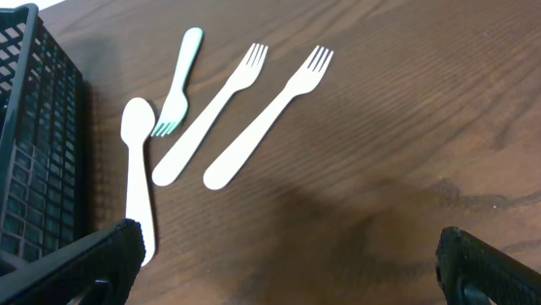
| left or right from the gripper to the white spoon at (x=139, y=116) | Left |
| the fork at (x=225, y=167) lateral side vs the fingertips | Left |
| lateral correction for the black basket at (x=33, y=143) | 0.18 m left |
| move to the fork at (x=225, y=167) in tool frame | 0.05 m left, 0.06 m down and 0.15 m forward |
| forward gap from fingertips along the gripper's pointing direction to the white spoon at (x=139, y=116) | 0.21 m |
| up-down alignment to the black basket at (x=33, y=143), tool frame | 0.03 m down |
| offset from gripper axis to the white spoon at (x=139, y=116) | 0.15 m left and 0.04 m down |
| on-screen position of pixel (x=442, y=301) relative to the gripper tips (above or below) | Below |
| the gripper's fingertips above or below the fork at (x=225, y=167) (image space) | Below |
